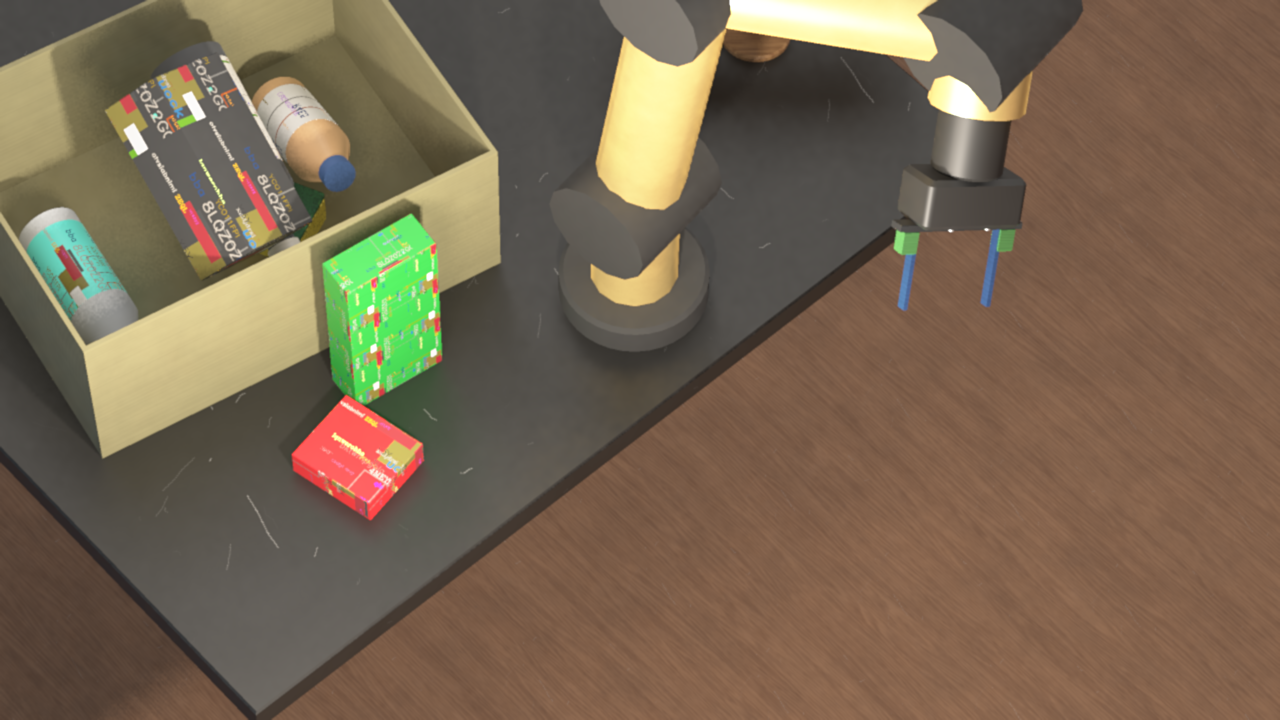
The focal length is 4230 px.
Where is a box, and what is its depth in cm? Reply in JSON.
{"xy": [208, 165], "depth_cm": 359.2}
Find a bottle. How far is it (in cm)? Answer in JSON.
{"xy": [304, 133], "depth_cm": 375.2}
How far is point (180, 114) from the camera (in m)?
3.592
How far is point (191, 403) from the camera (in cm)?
368.3
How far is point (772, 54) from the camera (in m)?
3.910
